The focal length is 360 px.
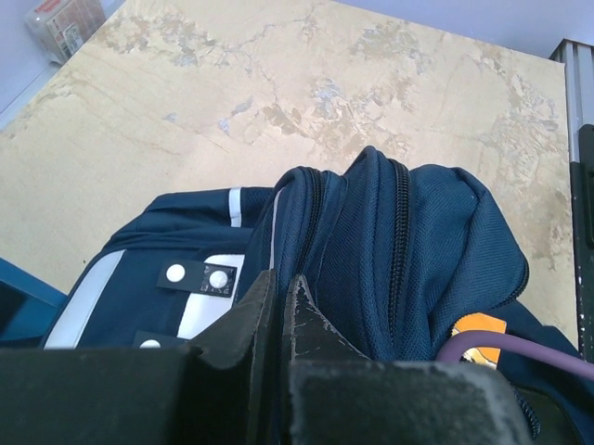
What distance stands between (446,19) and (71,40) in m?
0.590

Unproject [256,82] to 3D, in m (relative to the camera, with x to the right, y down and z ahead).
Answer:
(-0.065, -0.200, 0.506)

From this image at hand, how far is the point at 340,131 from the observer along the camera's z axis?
47.7 centimetres

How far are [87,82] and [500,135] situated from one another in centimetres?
56.9

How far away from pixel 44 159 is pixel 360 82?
1.385ft

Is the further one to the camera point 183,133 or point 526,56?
point 526,56

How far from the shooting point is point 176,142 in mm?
449

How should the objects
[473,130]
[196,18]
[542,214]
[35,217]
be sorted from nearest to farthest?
[35,217], [542,214], [473,130], [196,18]

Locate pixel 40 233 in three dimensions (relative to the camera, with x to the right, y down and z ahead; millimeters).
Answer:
(-280, 8, 381)

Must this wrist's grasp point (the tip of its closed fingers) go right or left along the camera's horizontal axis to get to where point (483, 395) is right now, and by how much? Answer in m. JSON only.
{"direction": "right", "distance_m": 0.024}

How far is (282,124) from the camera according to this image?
47.5cm

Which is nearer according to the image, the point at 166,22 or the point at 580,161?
the point at 580,161

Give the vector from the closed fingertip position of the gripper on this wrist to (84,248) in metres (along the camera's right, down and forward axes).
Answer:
(-0.221, 0.000, 0.228)

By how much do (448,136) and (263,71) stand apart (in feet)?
0.904

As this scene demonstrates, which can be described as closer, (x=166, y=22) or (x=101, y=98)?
(x=101, y=98)

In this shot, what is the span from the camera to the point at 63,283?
0.358m

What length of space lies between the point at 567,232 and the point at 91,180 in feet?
1.864

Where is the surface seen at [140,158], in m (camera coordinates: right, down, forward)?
(-0.196, -0.081, 0.434)

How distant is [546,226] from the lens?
0.434m

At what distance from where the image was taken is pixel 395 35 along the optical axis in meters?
0.581

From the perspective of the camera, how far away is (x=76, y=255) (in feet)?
1.222

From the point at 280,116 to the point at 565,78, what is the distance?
46.2cm

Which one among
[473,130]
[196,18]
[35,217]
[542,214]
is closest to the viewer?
[35,217]

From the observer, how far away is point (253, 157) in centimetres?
44.7

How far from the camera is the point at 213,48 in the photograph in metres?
0.533

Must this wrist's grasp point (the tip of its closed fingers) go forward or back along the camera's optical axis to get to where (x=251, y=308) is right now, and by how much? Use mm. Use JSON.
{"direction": "back", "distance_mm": 45}

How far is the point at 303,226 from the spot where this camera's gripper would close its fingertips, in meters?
0.026
